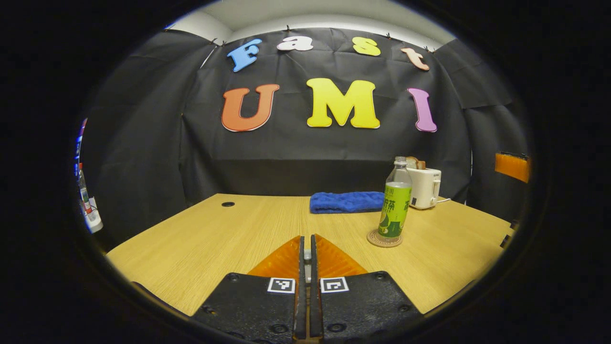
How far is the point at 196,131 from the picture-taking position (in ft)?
2.024

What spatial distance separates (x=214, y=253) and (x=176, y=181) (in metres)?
0.611

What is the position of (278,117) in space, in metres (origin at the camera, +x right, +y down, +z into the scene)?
(-0.113, -0.287, 0.621)

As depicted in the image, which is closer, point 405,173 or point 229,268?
point 229,268

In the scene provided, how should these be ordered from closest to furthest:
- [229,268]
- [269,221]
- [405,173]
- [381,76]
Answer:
[229,268]
[405,173]
[269,221]
[381,76]

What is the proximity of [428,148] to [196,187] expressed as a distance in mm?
1216

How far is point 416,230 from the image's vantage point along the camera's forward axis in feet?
0.955

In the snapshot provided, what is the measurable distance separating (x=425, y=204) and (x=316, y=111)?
0.601m

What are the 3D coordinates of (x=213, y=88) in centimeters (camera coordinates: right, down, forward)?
(-51.4, -55.5, 61.3)

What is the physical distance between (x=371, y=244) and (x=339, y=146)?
0.452m

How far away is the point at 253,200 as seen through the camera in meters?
0.597

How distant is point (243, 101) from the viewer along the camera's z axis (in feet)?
2.067

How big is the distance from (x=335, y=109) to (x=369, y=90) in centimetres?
22.6

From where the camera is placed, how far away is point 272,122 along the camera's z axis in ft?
2.042

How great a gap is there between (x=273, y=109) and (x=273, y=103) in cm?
3.5

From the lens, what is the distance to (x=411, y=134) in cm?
57.4

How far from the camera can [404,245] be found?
242 mm

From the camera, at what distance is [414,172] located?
0.441m

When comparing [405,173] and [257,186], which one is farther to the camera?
[257,186]

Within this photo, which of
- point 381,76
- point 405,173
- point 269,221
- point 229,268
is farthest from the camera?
point 381,76

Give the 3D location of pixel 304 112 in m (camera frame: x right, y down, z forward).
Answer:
(0.000, -0.305, 0.614)

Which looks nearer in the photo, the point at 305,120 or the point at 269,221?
the point at 269,221

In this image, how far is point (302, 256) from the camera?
10.7 centimetres
